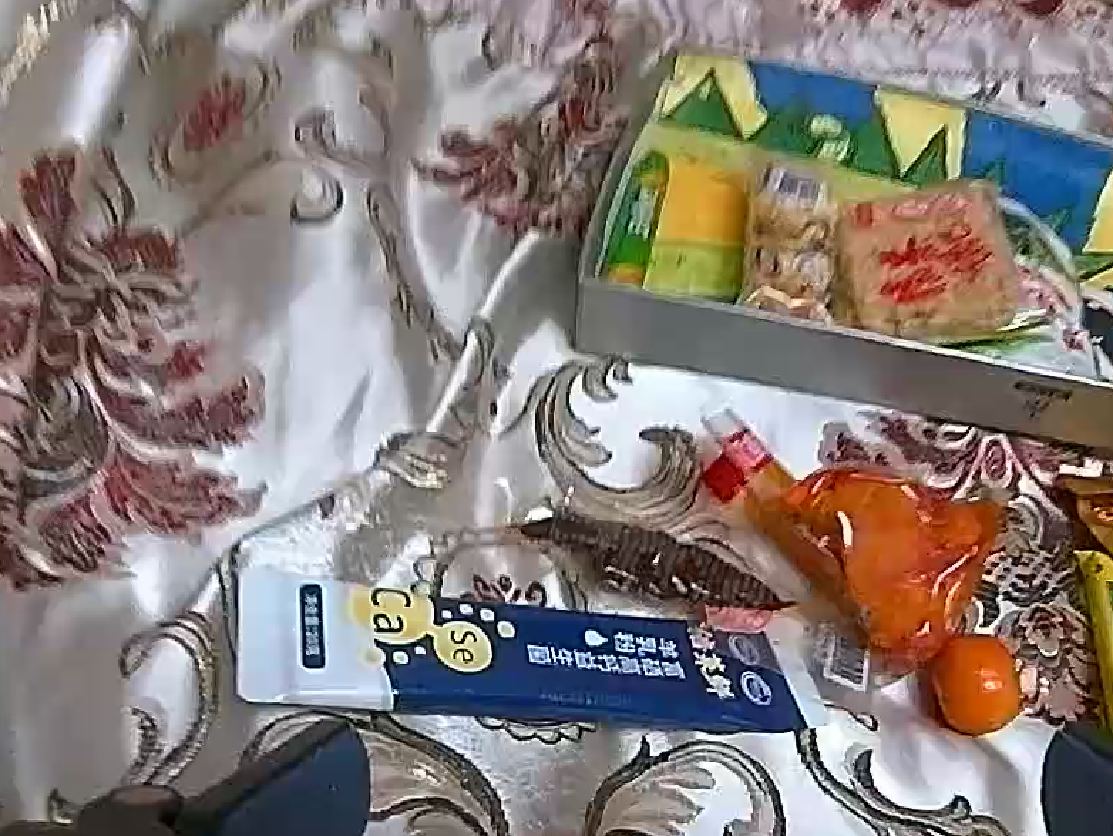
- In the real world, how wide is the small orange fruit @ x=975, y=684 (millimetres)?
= 31
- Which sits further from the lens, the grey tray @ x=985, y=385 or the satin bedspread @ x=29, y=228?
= grey tray
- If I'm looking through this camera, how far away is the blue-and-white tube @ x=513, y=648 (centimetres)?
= 28.5
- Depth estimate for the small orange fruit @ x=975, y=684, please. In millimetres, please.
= 329
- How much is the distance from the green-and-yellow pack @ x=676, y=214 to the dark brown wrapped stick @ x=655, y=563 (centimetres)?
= 21.6
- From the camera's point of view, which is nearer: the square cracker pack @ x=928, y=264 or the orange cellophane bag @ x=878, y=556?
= orange cellophane bag
